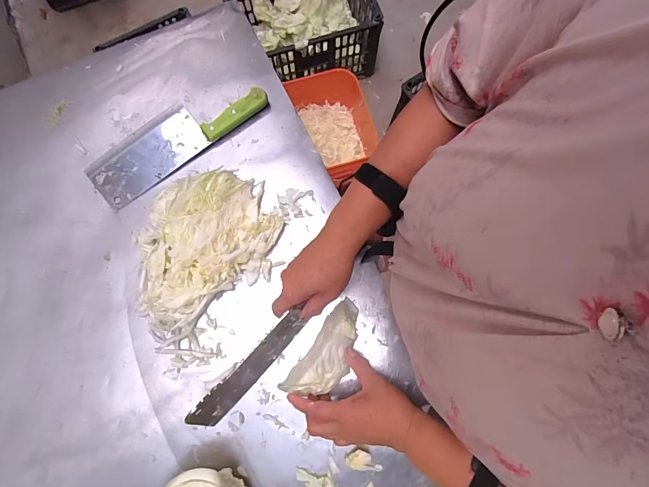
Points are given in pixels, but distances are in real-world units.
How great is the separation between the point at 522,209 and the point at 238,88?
0.50m

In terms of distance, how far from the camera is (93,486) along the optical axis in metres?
0.47

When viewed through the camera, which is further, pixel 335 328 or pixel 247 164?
pixel 247 164

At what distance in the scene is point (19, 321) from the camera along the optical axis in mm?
495

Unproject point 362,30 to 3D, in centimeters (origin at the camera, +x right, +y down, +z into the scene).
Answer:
(12.5, -69.1, 115.8)

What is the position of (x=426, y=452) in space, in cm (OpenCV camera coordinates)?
(10.7, 22.0, 37.7)

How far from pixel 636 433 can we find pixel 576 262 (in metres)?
0.08

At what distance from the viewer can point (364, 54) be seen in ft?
4.23

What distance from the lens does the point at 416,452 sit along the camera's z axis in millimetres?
383

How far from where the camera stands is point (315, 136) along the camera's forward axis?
113.5 cm

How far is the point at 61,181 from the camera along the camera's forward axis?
533 mm

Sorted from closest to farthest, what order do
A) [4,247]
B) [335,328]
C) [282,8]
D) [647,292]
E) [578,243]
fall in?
[647,292] < [578,243] < [335,328] < [4,247] < [282,8]

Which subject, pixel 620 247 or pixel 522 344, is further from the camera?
pixel 522 344

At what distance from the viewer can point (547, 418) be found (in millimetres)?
189

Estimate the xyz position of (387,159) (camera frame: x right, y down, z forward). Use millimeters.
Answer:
(66, -88, 373)

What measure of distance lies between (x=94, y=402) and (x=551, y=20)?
24.72 inches

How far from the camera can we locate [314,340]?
51.6 cm

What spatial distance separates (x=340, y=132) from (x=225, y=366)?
34.37 inches

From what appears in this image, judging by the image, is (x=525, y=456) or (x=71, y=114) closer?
(x=525, y=456)

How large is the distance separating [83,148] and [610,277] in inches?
25.40

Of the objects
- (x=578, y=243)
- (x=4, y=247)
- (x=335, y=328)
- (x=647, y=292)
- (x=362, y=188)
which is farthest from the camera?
(x=4, y=247)

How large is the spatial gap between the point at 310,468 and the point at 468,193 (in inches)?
16.73

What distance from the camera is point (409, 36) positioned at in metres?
1.43
